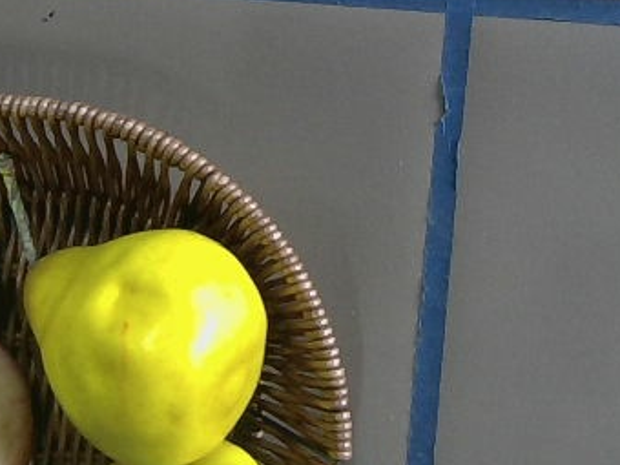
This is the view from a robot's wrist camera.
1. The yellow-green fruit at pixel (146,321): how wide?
Roughly 6.6 centimetres
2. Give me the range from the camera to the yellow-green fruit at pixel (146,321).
Roughly 24.7 centimetres
